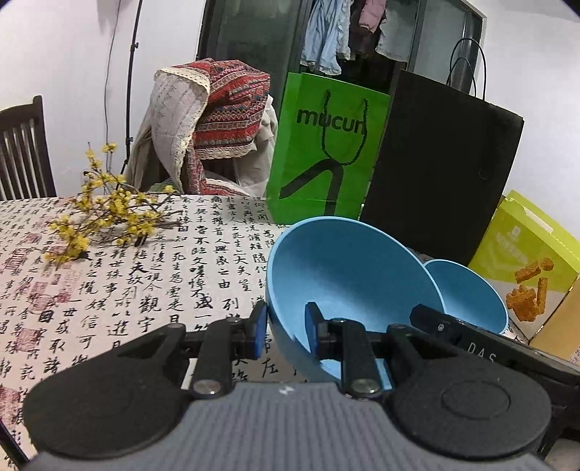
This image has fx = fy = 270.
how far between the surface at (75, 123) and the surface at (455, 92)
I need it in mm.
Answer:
1597
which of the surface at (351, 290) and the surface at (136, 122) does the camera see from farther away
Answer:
surface at (136, 122)
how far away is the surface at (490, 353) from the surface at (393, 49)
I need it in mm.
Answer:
3120
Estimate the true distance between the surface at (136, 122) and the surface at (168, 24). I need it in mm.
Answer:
651
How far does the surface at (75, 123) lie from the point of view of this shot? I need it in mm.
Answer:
995
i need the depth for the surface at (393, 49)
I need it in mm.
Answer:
2187
